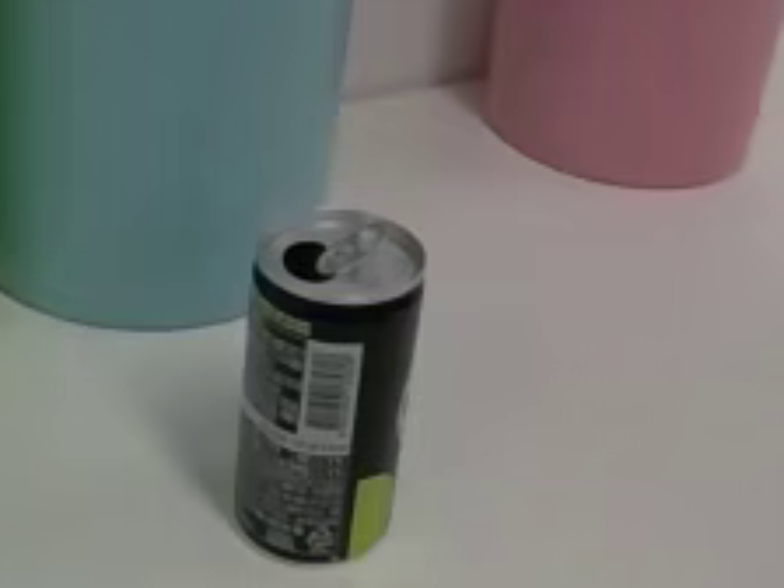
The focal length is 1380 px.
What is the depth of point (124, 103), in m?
0.498
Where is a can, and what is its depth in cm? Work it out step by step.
Location: (330, 330)
Edges: (307, 563), (346, 211)
Size in the image = sqrt((346 - 307)^2 + (563 - 211)^2) = 354 px
Physical size: about 11.2 cm
Depth = focal length * physical size / size in the image = 1380 * 11.2 / 354 = 43.7 cm
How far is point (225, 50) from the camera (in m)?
0.498
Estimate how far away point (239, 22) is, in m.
0.495
